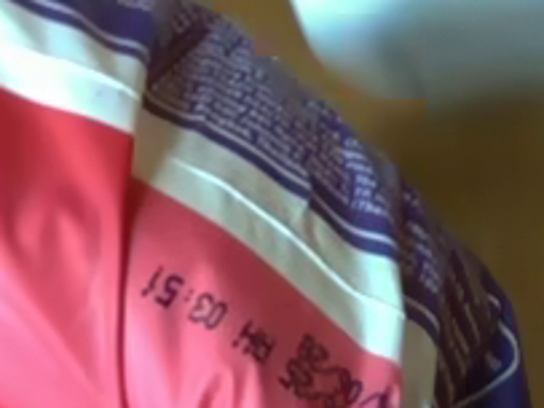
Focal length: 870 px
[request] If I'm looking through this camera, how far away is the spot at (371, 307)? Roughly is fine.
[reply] 95 millimetres
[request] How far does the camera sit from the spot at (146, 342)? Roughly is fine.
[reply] 86 millimetres
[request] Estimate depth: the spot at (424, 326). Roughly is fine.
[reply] 102 millimetres
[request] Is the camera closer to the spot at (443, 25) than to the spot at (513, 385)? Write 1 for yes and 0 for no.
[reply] 0
